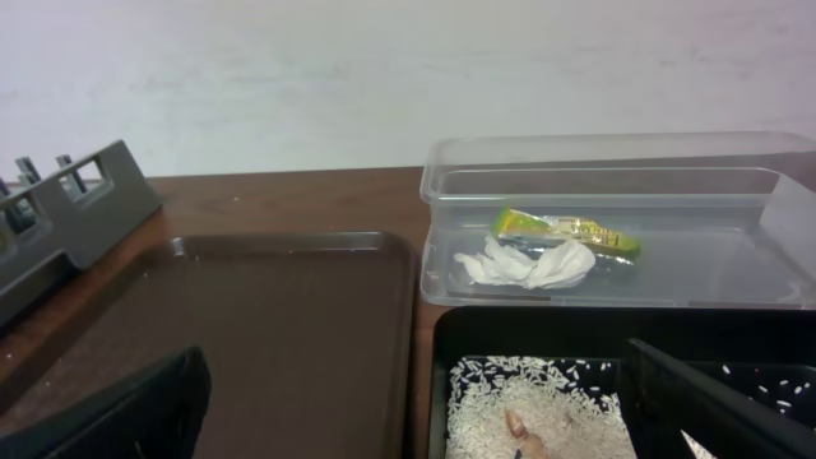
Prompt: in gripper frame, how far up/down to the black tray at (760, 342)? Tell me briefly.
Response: Move 11.2cm down.

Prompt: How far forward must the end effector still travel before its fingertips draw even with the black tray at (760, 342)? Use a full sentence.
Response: Moving straight along its axis, the tool tip reaches the level of the black tray at (760, 342) after 14.7cm.

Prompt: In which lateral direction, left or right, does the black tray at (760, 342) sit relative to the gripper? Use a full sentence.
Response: The black tray at (760, 342) is positioned to the gripper's right.

